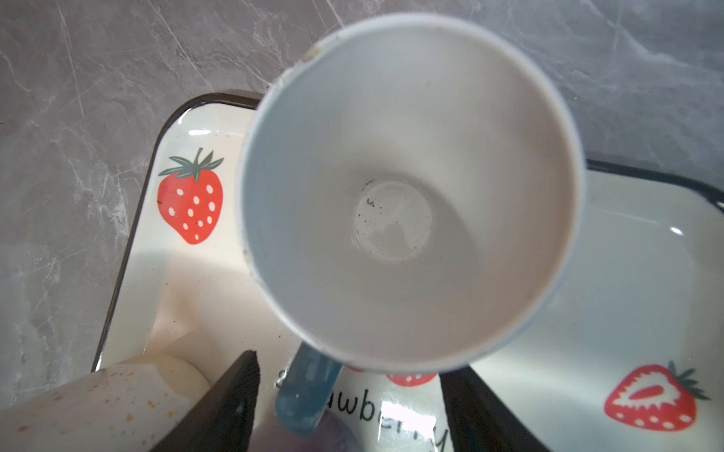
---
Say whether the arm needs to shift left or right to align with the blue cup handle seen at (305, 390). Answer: Left
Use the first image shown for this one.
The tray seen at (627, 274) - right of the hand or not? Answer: Yes
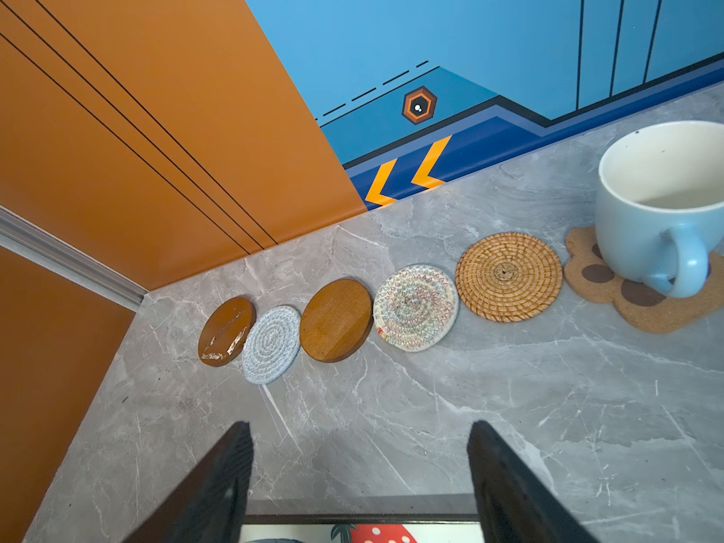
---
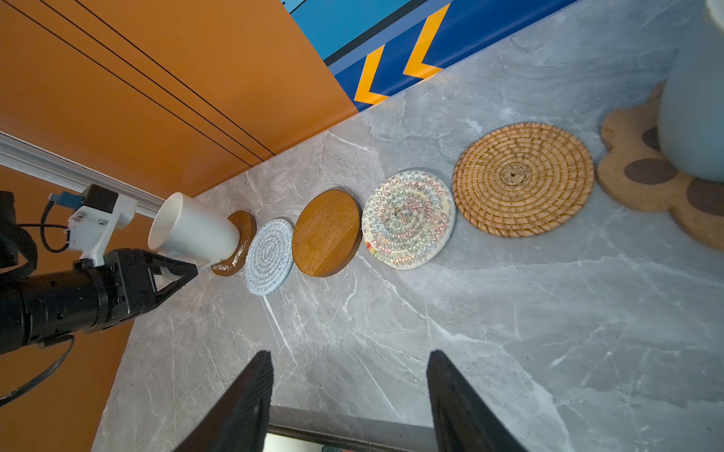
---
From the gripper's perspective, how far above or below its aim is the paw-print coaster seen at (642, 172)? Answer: Up 1.3 inches
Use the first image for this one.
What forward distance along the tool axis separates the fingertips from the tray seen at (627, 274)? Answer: 1.9 inches
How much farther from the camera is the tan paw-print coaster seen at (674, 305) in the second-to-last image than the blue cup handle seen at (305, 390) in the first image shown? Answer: 7.0 inches
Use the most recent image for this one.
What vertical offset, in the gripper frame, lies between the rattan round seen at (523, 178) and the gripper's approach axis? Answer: Up 0.6 inches
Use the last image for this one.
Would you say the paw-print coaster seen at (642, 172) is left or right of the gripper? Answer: Right
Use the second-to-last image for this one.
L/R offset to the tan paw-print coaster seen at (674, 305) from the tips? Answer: Right 10.2 inches
